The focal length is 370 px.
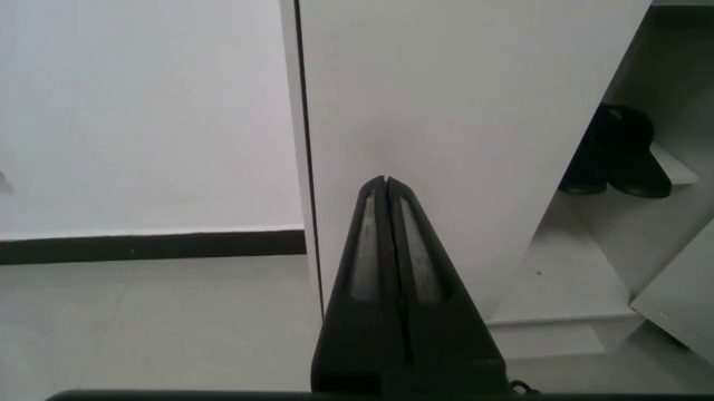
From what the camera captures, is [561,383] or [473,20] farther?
[561,383]

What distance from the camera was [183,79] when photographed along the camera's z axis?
60.0cm

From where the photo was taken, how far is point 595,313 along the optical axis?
2.040ft

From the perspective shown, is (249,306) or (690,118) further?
(249,306)

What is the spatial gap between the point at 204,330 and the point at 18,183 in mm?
468

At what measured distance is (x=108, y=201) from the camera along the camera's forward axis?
761mm

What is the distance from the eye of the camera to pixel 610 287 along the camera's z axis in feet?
2.16

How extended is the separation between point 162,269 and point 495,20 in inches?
33.53

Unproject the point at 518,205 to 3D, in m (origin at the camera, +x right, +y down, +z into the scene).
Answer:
(0.185, 0.001, 0.417)

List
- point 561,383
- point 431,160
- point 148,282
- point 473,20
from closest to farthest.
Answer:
point 473,20 → point 431,160 → point 561,383 → point 148,282

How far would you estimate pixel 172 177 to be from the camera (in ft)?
2.40

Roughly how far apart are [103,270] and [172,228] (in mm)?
200

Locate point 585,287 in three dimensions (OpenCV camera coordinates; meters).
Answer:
(0.415, 0.152, 0.657)

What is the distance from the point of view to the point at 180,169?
72.0 cm

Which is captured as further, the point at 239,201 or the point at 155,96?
the point at 239,201

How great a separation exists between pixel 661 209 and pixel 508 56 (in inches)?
18.85

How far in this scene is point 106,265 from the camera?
852 millimetres

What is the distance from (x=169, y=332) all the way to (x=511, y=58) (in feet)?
2.56

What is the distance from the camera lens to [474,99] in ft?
1.05

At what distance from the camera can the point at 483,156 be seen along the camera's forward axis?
14.38 inches

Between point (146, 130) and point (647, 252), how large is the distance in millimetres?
898

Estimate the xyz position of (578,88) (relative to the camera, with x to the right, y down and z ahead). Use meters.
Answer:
(0.198, -0.103, 0.323)

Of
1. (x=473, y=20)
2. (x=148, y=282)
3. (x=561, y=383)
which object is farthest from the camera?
(x=148, y=282)
